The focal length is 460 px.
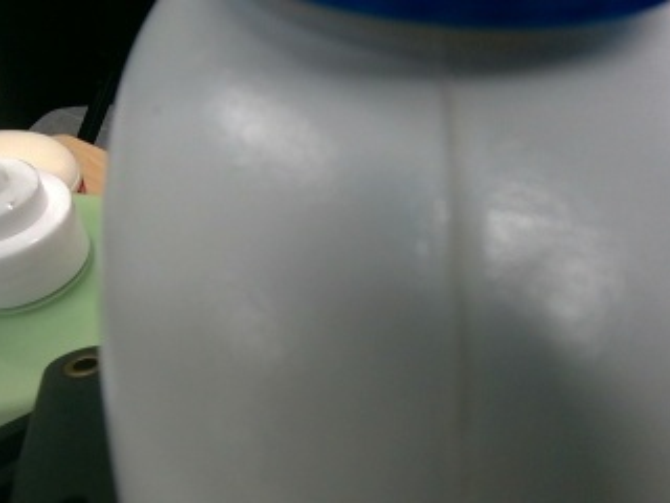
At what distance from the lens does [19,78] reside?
1.343 meters

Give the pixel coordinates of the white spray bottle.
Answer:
[423, 275]

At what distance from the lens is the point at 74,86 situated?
4.849ft

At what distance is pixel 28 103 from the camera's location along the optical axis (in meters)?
1.398

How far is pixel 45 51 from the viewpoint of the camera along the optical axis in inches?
53.31
